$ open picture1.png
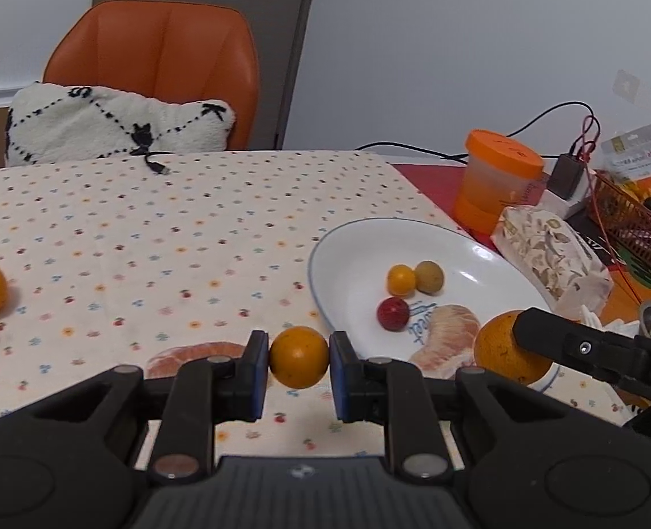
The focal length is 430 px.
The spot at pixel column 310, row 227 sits 39 cm from the camera.
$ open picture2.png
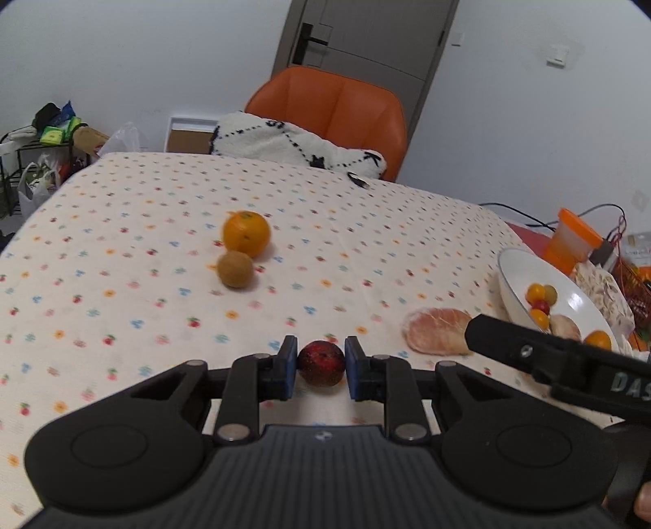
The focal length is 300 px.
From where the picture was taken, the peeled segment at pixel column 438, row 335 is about 20 cm away.
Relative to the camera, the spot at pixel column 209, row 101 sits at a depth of 124 cm.
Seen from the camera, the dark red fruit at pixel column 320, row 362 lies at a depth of 13 cm.
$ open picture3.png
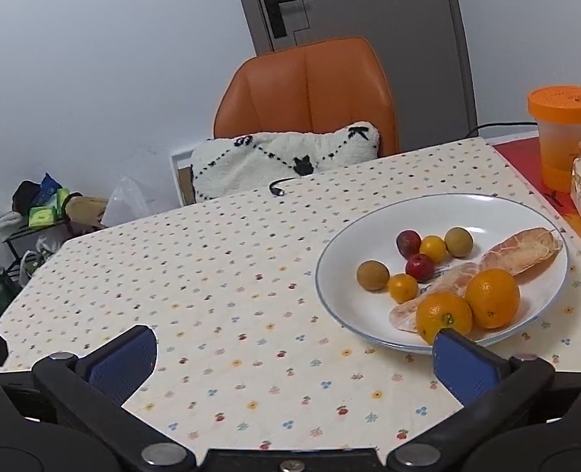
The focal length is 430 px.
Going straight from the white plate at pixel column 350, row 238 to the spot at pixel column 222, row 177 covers 63 cm.
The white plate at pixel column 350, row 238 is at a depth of 38 cm.
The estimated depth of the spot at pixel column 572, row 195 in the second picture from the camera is 70 cm.
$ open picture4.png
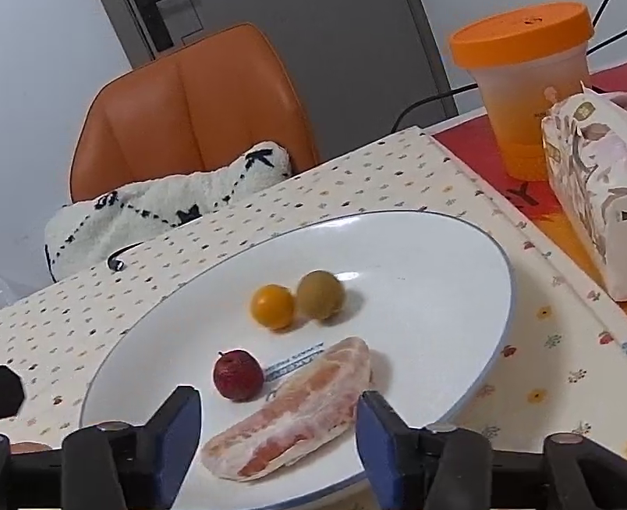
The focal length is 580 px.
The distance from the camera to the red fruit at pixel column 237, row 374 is 26 cm.
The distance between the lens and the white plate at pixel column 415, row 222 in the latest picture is 29 cm.
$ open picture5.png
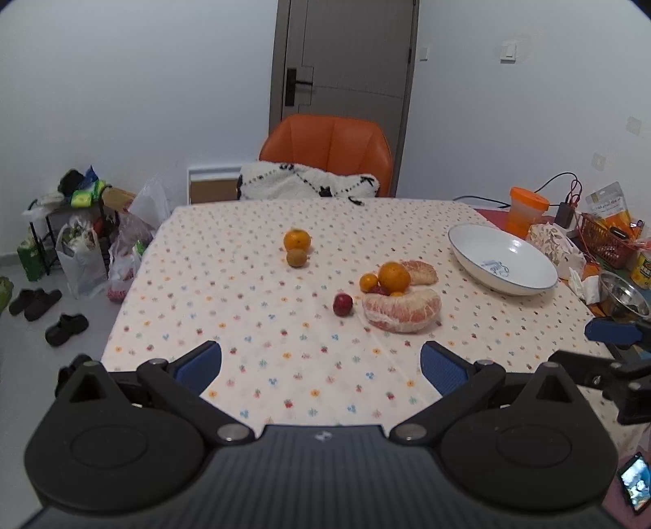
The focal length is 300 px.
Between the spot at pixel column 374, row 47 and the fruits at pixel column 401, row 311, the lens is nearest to the fruits at pixel column 401, row 311.
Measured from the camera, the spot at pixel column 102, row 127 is 123 cm away.
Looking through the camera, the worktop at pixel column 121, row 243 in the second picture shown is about 20 cm away.
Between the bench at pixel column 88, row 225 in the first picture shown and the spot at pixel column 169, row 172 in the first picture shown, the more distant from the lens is the spot at pixel column 169, row 172 in the first picture shown.
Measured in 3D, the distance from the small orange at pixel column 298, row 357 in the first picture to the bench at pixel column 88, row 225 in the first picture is 27 cm.
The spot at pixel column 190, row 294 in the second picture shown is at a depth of 18 cm.
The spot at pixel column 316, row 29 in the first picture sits 147 cm from the camera.
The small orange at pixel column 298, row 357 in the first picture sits 14 cm from the camera.
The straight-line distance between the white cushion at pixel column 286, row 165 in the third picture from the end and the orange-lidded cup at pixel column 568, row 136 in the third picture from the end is 63 cm.
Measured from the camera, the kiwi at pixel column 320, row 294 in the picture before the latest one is 28 cm away.
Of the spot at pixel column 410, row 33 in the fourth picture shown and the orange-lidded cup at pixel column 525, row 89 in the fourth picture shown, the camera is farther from the spot at pixel column 410, row 33 in the fourth picture shown.
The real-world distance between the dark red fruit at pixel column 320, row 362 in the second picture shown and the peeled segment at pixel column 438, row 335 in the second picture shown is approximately 10 cm.
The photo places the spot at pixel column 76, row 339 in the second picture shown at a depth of 13 cm.
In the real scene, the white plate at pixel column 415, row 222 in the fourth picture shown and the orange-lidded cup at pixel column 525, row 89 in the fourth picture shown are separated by 12 cm, point to point.
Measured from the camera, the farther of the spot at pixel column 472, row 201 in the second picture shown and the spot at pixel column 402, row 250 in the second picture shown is the spot at pixel column 472, row 201 in the second picture shown.
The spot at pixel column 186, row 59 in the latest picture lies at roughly 120 cm from the camera.
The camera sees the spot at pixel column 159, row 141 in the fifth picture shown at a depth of 139 cm.
